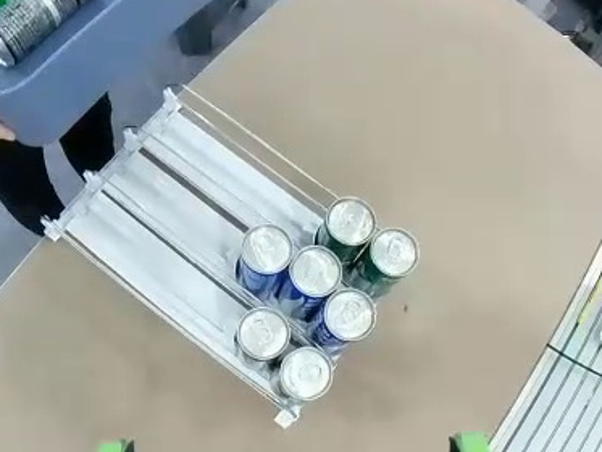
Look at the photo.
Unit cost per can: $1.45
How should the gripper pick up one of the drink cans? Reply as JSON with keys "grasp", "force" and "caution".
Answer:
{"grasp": "around the sides, near the top rim", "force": "gentle, thin metal can dent", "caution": "avoid knocking the neighbouring cans"}
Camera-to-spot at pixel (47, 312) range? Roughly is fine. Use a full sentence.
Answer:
Along the camera's viewing axis, the spot at pixel (47, 312) is 0.65m out.
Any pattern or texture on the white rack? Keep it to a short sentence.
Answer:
It has long parallel lanes separated by thin rails.
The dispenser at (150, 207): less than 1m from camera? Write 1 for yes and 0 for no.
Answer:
1
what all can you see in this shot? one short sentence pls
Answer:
Several drink cans, a white rack with lanes, a tan table, a blue bin and part of a person in dark clothing.
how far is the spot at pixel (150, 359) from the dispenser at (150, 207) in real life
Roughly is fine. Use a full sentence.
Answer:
The real-world distance between the dispenser at (150, 207) and the spot at pixel (150, 359) is approximately 0.19m.
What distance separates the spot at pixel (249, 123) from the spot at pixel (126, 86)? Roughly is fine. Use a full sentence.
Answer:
The spot at pixel (249, 123) and the spot at pixel (126, 86) are 1.15m apart.
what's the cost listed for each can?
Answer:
$1.45 per can
